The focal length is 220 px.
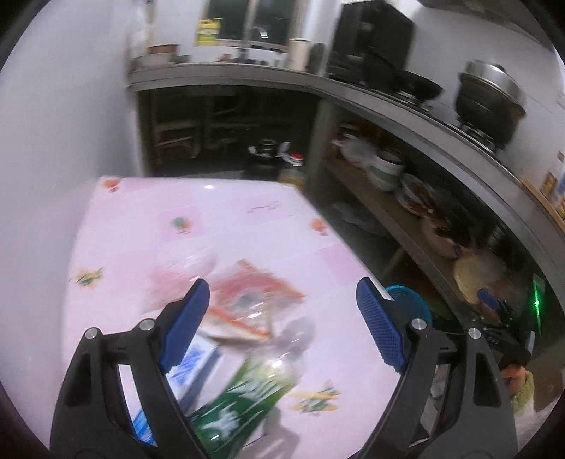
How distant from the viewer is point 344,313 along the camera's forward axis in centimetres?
33.5

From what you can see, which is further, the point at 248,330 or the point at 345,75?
the point at 345,75

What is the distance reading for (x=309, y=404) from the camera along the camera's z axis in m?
0.21

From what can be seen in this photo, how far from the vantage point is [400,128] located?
61.1 centimetres

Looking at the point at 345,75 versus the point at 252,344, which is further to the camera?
the point at 345,75

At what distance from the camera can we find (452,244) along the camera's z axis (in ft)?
1.93

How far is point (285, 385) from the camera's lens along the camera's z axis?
193 millimetres

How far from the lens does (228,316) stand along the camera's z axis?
26.0 cm

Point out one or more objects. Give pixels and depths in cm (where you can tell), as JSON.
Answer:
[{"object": "red-and-orange wrapper", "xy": [254, 300], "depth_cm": 27.9}, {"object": "clear bag", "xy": [184, 272]}, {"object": "green-labelled plastic bottle", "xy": [244, 399], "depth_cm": 16.9}, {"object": "pink table", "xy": [219, 226], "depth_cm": 43.7}]

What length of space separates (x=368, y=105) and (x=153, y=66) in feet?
3.28

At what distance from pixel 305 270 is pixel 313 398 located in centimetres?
22.7

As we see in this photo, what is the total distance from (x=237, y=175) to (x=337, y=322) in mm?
1368

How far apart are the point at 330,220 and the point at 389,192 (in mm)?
432

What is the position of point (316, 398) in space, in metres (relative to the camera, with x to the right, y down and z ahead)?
(0.044, 0.235, 0.222)

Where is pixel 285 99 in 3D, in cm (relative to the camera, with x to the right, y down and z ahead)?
(1.0, -86.0, 132.0)

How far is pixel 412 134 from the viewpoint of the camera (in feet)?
1.88

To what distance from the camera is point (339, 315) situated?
331mm

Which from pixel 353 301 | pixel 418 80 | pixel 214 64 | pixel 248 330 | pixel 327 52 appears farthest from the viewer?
pixel 327 52
